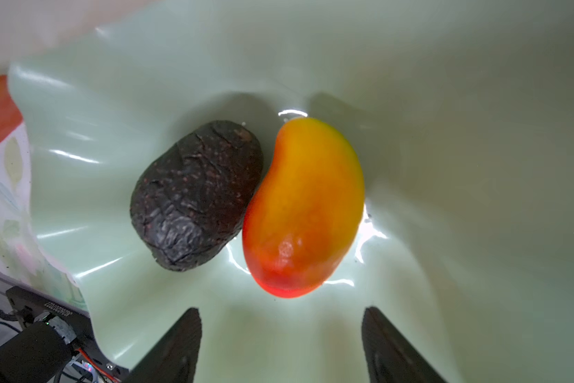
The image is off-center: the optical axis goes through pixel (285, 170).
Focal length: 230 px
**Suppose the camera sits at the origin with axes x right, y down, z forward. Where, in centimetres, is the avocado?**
(-3.7, 0.3, 10.2)

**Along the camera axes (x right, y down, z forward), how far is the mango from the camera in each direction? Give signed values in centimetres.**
(0.8, 0.8, 9.2)

